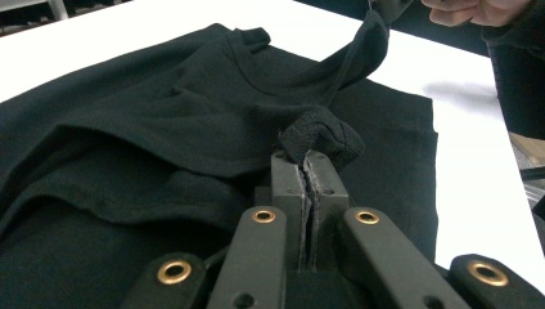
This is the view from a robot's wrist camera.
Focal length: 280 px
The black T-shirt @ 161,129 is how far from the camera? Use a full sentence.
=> In this image, the depth of the black T-shirt @ 161,129 is roughly 21.2 centimetres.
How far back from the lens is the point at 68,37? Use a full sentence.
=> From the lens, the point at 68,37 is about 36.5 centimetres away.
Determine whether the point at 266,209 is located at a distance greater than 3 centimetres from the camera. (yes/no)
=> yes
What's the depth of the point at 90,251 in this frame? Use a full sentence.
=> The distance from the camera to the point at 90,251 is 15.8 centimetres.
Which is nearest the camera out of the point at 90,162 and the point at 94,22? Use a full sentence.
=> Of the point at 90,162 and the point at 94,22, the lower depth value goes to the point at 90,162.
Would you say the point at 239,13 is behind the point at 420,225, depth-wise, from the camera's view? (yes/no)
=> yes
